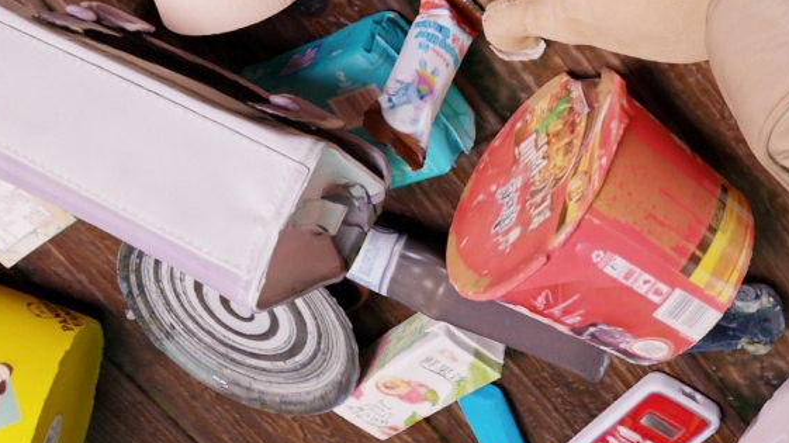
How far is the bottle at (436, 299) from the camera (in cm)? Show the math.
Opposite edges: (361, 248), (607, 364)
Real size ≈ 16.2 cm
Size in the image = sqrt((607 - 361)^2 + (364 - 248)^2) = 272 px
Focal length ≈ 1290 px
Depth = focal length * real size / size in the image = 1290 * 16.2 / 272 = 76.8 cm
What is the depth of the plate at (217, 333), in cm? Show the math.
Opposite edges: (128, 312), (359, 364)
Real size ≈ 15.5 cm
Size in the image = sqrt((359 - 128)^2 + (364 - 312)^2) = 237 px
Depth = focal length * real size / size in the image = 1290 * 15.5 / 237 = 84.4 cm
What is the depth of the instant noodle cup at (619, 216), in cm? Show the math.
Opposite edges: (478, 160), (749, 265)
Real size ≈ 15.2 cm
Size in the image = sqrt((749 - 478)^2 + (265 - 160)^2) = 291 px
Depth = focal length * real size / size in the image = 1290 * 15.2 / 291 = 67.4 cm
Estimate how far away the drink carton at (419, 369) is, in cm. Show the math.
Opposite edges: (335, 413), (480, 335)
Real size ≈ 10.7 cm
Size in the image = sqrt((480 - 335)^2 + (413 - 335)^2) = 165 px
Depth = focal length * real size / size in the image = 1290 * 10.7 / 165 = 83.7 cm
